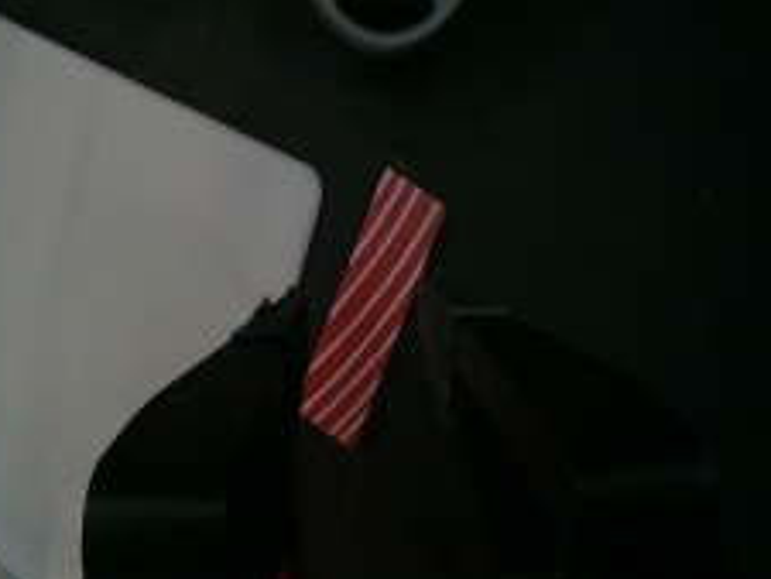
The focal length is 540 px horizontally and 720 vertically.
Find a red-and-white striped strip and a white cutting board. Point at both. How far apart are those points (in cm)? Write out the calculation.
Red-and-white striped strip: pixel (371, 310), depth ~ 20.0 cm
White cutting board: pixel (53, 200), depth ~ 21.7 cm
Offset across the image ~ 13.2 cm
Depth offset = 21.7 - 20.0 = 1.7 cm
Total distance = sqrt(offset across the image**2 + depth offset**2) = sqrt(13.2**2 + 1.7**2) = 13.3 cm
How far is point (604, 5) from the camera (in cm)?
19.9
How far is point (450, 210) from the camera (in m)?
0.20
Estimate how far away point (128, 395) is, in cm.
21.1
